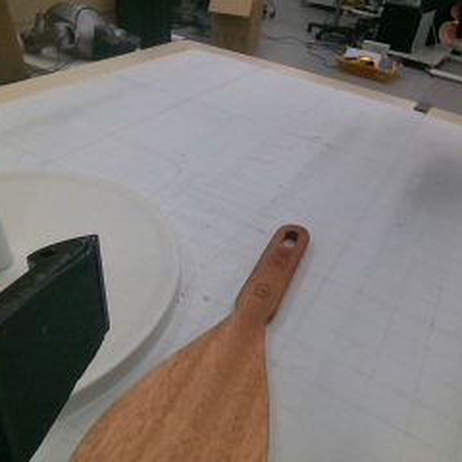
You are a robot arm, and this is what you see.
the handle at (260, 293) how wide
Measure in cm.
about 2.4 centimeters
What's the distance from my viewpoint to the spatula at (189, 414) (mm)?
about 188 millimeters
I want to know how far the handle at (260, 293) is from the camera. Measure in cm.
about 24.9 centimeters
